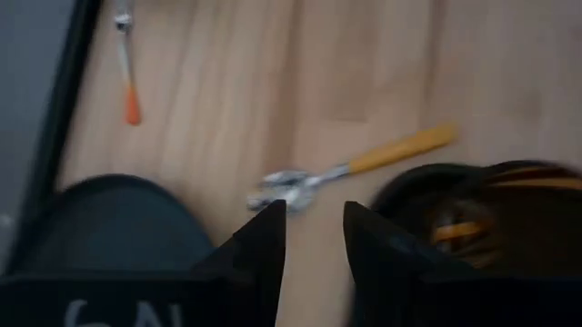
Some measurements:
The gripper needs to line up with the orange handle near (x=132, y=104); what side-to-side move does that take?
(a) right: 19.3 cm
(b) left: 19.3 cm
b
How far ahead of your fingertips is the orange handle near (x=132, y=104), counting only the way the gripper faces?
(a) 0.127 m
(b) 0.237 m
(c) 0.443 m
b
